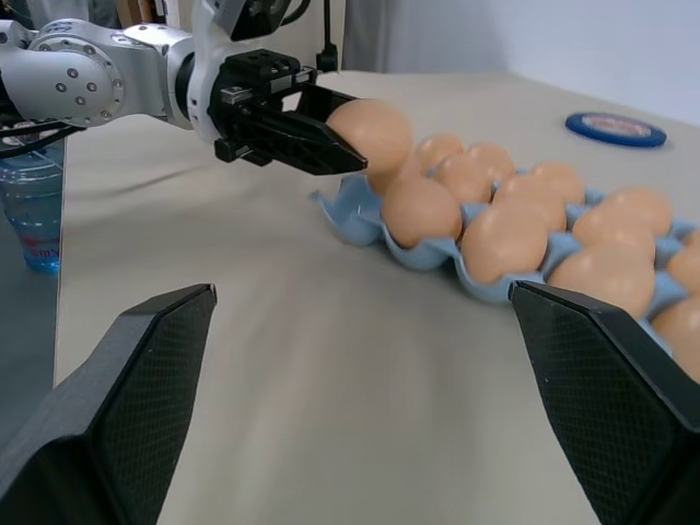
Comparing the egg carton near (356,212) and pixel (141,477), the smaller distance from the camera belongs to pixel (141,477).
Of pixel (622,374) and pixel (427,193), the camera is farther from pixel (427,193).
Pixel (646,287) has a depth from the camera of 21.6 centimeters.
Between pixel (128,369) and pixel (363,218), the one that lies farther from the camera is pixel (363,218).
